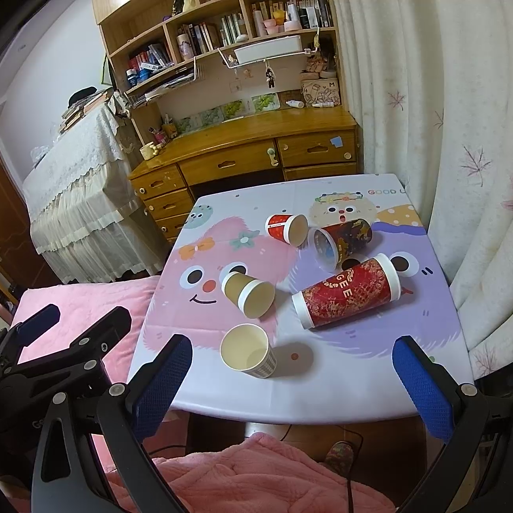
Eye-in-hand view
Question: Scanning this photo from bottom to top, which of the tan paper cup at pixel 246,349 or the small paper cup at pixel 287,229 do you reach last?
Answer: The small paper cup.

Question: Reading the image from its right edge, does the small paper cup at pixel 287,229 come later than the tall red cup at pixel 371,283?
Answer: Yes.

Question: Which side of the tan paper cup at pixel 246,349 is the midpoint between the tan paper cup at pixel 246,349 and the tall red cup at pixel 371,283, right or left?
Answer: Right.

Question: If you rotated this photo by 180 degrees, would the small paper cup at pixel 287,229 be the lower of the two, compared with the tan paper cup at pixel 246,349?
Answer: Yes.

